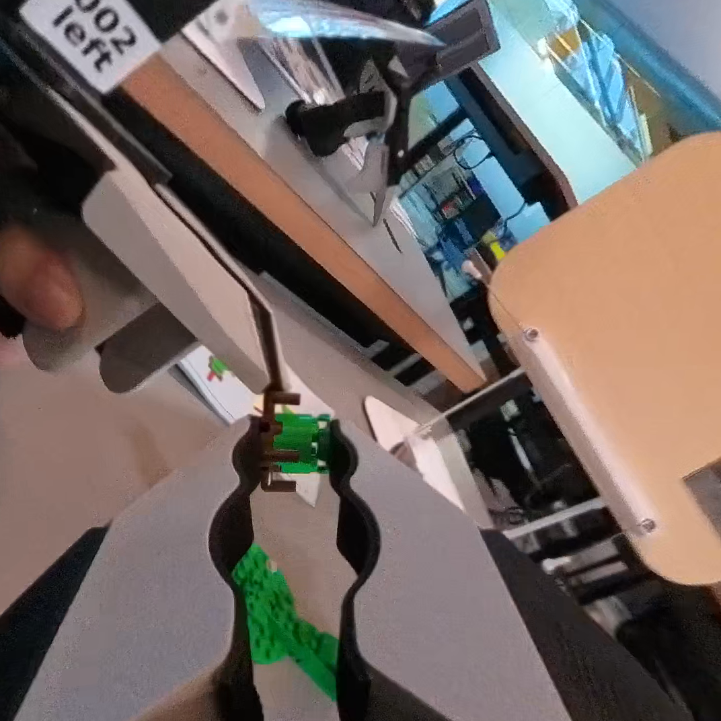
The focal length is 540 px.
Q: Tell me the distance from the viewpoint to pixel (374,457).
A. 11.4 centimeters
B. 5.5 centimeters
A: A.
Q: which one is more distant pixel (444,335) or pixel (628,697)
A. pixel (444,335)
B. pixel (628,697)
A: A.
Q: Tell me the distance between the camera and pixel (275,99).
A. 118.1 centimeters
B. 223.8 centimeters
C. 424.2 centimeters
D. 62.3 centimeters
A: D.
Q: Which lies at a shorter distance from the camera: pixel (351,323) or pixel (521,651)?
A. pixel (351,323)
B. pixel (521,651)
A: B.
